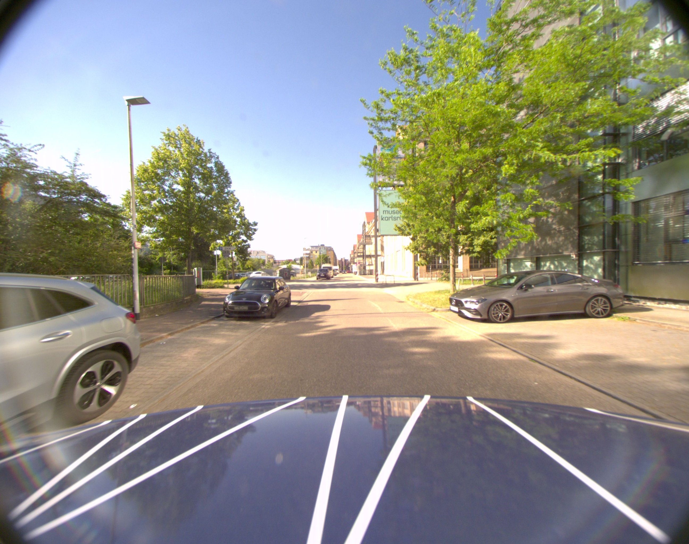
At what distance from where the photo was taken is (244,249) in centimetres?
2943

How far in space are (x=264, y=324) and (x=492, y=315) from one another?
7011 millimetres

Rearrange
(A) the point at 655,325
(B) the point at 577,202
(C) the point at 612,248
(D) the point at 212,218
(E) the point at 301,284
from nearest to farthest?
(A) the point at 655,325
(C) the point at 612,248
(B) the point at 577,202
(D) the point at 212,218
(E) the point at 301,284

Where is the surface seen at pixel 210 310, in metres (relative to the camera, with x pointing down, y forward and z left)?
(1.52, 10.13, 5.67)

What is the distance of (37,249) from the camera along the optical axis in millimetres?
7307

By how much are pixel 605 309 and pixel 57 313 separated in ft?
36.2

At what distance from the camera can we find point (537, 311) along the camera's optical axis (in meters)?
6.64

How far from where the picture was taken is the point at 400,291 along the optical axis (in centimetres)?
1787

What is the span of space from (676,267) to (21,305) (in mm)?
14323

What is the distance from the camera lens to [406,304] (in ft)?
39.3

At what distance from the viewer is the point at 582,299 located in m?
6.70

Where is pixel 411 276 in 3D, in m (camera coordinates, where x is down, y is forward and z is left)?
(0.31, 34.30, -9.35)

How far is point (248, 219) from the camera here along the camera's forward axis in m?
28.0

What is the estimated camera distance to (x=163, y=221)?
19395mm

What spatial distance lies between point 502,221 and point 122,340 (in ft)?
32.3

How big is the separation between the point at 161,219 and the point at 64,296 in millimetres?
22540

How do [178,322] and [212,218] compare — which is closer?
[178,322]

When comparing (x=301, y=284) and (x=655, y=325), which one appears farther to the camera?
(x=301, y=284)

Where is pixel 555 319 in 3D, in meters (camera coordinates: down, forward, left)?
(1.36, 7.28, -6.30)

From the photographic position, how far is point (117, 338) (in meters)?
2.95

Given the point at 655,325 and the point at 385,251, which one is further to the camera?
the point at 385,251

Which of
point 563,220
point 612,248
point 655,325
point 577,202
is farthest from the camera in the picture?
point 563,220

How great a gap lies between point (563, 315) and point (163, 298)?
1334cm
